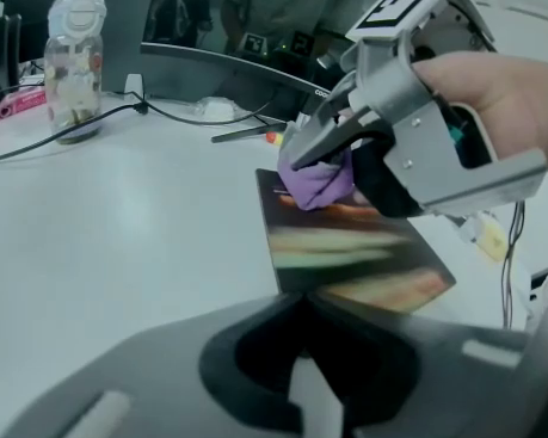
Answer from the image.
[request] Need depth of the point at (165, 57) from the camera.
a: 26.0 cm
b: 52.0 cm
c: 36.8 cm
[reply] a
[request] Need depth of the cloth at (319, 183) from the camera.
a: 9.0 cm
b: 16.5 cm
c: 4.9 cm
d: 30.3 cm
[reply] b
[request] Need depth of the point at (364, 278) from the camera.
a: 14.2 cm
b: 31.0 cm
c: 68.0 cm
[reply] a
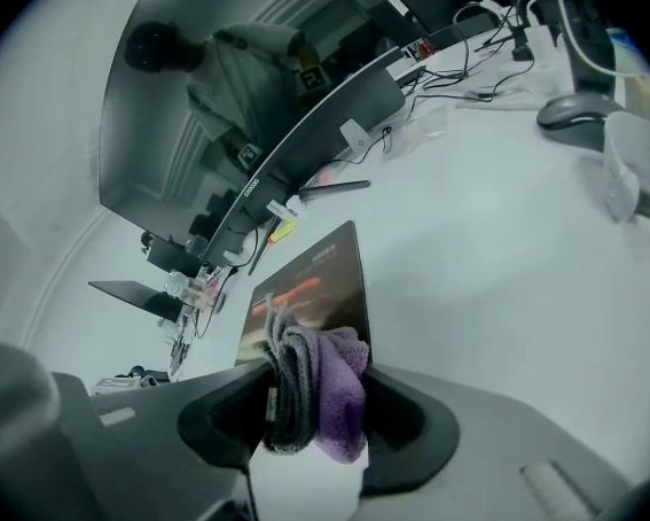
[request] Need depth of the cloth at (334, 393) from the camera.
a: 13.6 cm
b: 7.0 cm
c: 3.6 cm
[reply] b
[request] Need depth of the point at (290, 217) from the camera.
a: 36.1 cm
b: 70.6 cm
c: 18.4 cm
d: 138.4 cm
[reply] a
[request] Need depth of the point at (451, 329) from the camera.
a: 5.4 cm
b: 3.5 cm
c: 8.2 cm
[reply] c
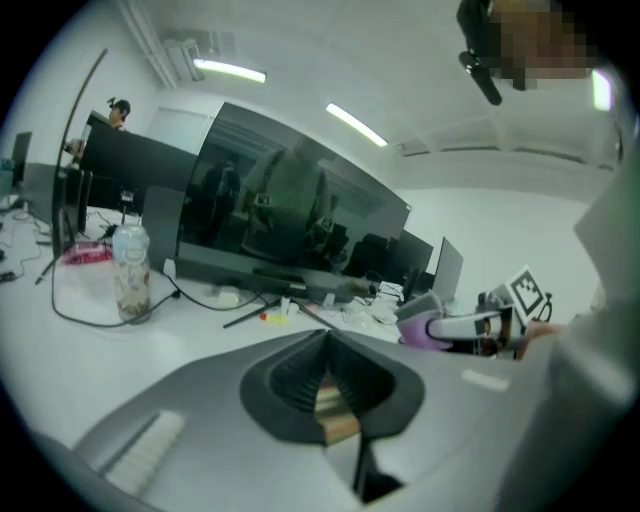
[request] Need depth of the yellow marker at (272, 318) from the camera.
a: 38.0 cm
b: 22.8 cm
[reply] a
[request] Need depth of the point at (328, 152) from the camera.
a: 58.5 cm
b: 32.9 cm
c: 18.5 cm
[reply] b
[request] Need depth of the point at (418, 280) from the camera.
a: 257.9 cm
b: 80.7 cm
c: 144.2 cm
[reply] b
